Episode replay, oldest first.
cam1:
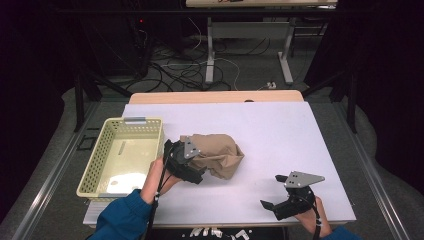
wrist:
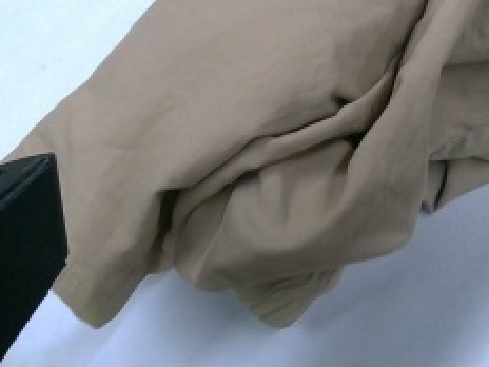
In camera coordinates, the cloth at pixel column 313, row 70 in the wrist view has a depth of 12 cm.
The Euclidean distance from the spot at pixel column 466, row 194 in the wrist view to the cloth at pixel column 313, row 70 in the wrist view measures 11 cm.
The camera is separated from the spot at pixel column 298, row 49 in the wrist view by 12 cm.
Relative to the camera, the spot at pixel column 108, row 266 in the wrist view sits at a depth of 14 cm.
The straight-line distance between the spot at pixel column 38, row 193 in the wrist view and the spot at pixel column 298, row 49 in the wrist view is 7 cm.
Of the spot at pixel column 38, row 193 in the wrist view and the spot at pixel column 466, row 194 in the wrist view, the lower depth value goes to the spot at pixel column 38, row 193 in the wrist view.
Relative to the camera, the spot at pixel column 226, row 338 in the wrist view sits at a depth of 19 cm.
